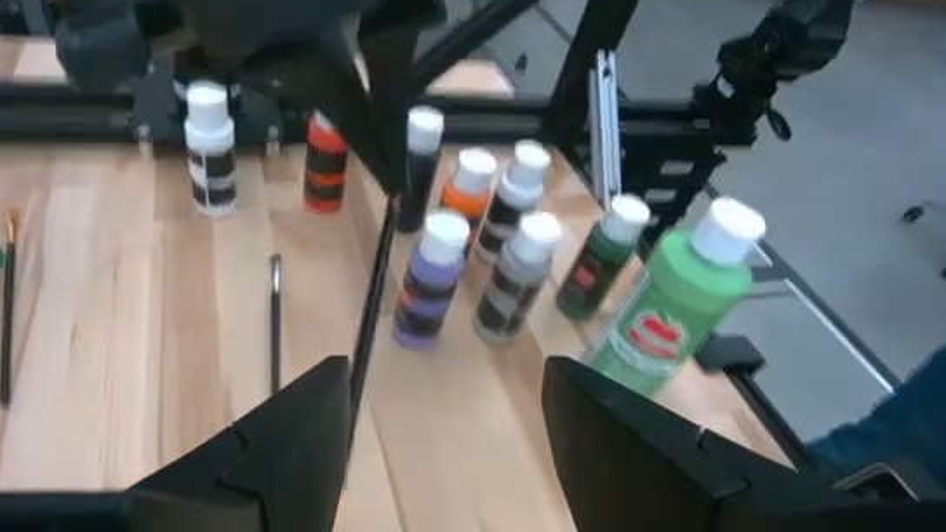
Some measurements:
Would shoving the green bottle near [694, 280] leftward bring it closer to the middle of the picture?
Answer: yes
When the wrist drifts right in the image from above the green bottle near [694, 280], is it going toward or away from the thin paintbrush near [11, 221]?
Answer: away from
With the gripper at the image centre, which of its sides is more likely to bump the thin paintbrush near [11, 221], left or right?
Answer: left
